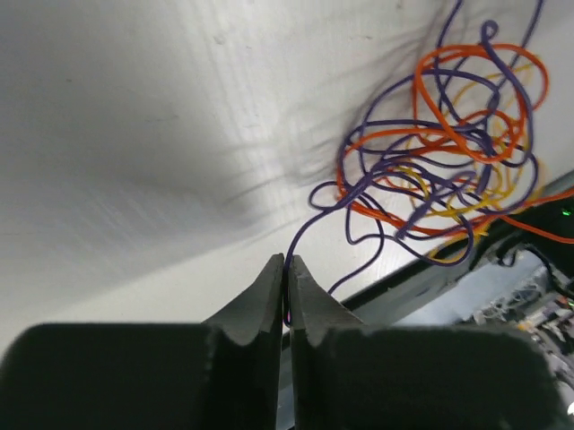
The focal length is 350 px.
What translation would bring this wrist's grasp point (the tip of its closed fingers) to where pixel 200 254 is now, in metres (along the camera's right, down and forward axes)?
(-0.037, -0.002, 0.005)

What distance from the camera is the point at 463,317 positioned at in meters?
0.762

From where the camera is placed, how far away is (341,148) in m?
0.146

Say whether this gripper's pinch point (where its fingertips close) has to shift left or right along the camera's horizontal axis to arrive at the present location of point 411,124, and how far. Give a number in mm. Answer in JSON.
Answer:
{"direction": "right", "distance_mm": 53}

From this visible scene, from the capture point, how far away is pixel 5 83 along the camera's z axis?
0.075 metres

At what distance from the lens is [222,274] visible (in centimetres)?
17.6

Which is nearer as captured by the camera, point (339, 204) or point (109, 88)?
point (109, 88)

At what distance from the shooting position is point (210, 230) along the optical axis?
14.5 centimetres

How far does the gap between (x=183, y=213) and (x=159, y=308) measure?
6.6 centimetres

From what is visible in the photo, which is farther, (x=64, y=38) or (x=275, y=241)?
(x=275, y=241)

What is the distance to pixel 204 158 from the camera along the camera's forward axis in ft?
0.379

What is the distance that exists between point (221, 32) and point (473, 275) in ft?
1.565

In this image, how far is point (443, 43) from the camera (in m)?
0.128

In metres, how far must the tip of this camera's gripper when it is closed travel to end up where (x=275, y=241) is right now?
0.028

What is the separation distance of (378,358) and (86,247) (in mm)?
118

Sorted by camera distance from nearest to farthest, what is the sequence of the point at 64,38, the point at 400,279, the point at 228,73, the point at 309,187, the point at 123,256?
1. the point at 64,38
2. the point at 228,73
3. the point at 123,256
4. the point at 309,187
5. the point at 400,279

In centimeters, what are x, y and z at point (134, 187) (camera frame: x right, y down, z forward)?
(-4.9, -1.0, 11.1)

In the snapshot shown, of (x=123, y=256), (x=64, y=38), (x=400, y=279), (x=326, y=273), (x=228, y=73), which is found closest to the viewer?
(x=64, y=38)

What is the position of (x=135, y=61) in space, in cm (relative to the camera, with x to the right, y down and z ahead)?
(-3.7, -3.8, 8.3)

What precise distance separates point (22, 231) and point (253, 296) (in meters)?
0.072

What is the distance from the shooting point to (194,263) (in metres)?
0.157

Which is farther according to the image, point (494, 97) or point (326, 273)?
point (326, 273)

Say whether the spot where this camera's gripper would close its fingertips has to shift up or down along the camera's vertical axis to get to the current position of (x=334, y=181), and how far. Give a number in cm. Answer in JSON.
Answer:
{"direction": "up", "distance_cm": 3.5}

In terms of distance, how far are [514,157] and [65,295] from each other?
271 millimetres

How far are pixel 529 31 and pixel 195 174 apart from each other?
148 mm

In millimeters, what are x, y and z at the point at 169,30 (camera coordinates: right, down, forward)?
(-28, -45, 82)

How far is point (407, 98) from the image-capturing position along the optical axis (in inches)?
5.56
